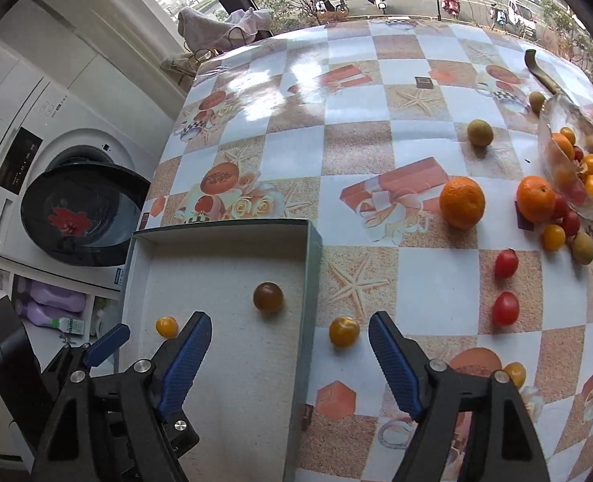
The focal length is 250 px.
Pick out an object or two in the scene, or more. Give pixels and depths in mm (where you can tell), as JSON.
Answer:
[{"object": "tipped glass dish", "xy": [553, 121]}, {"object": "checked tablecloth", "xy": [360, 145], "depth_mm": 213}]

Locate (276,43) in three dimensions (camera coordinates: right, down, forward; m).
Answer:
(-0.030, -0.332, 0.316)

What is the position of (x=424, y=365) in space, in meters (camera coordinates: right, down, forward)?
(0.045, 0.043, 0.071)

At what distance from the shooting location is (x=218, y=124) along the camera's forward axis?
29.7 centimetres

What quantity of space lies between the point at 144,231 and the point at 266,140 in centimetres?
16.6

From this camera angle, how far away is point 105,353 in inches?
5.98

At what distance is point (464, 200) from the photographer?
0.14 m

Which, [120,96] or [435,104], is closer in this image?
[435,104]

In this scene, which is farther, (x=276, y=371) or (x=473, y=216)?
(x=276, y=371)

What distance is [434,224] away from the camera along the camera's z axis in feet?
0.55

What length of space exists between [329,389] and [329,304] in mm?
65

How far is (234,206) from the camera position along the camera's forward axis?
23.8 centimetres

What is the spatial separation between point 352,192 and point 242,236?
99 millimetres

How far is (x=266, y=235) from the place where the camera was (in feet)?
0.65

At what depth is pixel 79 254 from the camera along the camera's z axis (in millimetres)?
608

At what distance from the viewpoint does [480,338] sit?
130 mm

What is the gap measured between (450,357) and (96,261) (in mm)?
970

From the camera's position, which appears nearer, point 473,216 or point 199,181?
point 473,216
